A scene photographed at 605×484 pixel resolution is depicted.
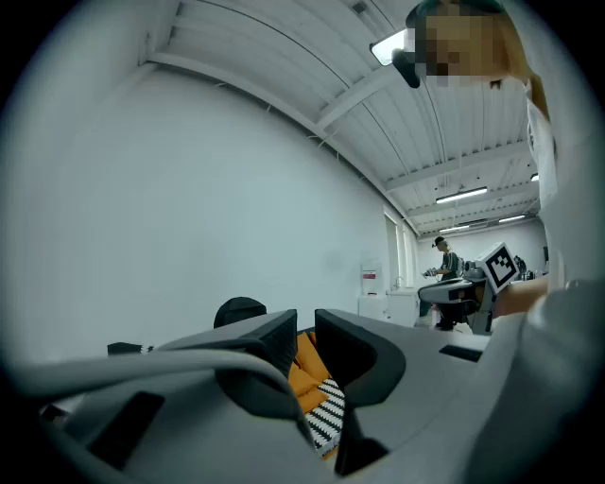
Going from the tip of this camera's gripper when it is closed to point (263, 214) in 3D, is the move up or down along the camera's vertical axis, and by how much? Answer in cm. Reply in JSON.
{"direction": "up", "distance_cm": 25.4}

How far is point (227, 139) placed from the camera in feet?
2.769

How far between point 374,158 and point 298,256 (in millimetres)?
1943

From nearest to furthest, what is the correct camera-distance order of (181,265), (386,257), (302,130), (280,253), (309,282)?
(181,265) → (280,253) → (309,282) → (302,130) → (386,257)

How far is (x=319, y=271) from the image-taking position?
49.66 inches

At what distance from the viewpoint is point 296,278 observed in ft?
3.577

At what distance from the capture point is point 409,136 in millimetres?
1355

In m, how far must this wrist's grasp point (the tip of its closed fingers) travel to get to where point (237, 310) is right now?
0.537

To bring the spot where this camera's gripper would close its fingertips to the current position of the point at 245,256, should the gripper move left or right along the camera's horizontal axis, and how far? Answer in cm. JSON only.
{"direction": "left", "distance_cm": 38.2}

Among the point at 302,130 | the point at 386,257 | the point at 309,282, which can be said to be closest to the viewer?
the point at 309,282

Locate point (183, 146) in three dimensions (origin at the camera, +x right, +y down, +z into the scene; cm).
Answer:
(-75.8, -60.8, 64.0)

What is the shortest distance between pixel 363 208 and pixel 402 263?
2.613 meters

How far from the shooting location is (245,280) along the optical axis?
0.845 m

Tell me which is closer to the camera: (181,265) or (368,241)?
(181,265)

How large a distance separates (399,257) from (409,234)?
4.828ft

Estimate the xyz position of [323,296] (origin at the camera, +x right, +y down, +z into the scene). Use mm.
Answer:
(182, 498, 1248)

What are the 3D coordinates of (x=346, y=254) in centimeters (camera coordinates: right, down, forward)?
(47.5, 14.4, 155.1)

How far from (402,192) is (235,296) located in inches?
139.89

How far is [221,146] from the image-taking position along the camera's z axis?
815 mm

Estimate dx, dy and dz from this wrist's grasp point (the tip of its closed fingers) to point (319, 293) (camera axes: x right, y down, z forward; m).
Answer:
(0.135, 0.406, 1.112)

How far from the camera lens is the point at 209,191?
758 millimetres

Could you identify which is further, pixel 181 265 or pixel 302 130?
pixel 302 130

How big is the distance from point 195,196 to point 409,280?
518.1 centimetres

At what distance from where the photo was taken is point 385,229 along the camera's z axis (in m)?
2.513

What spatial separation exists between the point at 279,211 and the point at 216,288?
2.282ft

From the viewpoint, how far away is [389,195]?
2.533 m

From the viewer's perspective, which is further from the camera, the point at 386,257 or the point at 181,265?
the point at 386,257
